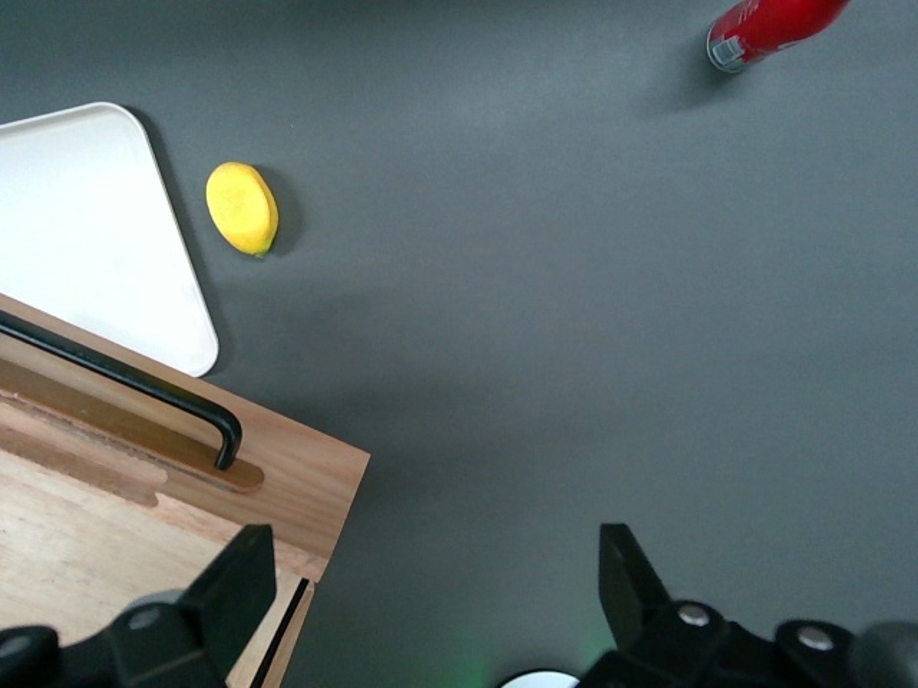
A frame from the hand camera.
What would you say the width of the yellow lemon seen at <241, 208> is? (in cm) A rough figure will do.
About 6 cm.
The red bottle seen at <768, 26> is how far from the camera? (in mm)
About 419 mm.
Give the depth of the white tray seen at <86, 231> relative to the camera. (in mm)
About 530 mm.
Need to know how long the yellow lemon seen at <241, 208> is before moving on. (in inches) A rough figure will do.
About 3 in.
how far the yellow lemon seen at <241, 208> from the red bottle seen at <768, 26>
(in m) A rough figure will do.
About 0.46 m.
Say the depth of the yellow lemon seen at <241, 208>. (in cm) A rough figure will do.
About 49 cm.
